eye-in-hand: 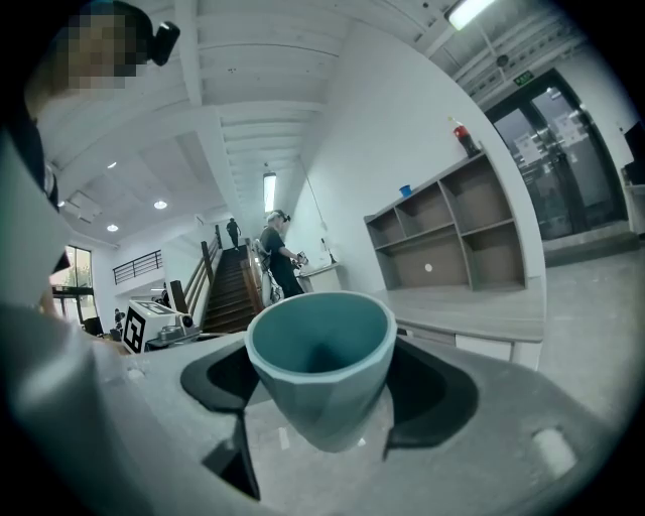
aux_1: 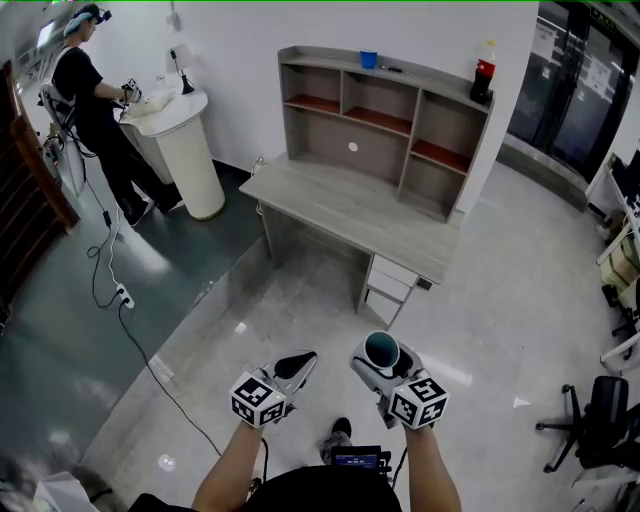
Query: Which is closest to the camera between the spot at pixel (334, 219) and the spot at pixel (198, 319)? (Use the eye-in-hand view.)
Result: The spot at pixel (334, 219) is closer to the camera.
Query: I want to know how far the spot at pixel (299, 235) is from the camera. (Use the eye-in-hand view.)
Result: Its depth is about 3.4m.
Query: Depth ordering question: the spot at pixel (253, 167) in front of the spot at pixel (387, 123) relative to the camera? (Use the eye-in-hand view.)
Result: No.
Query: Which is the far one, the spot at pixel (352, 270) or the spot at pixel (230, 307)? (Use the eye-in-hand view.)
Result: Probably the spot at pixel (230, 307).
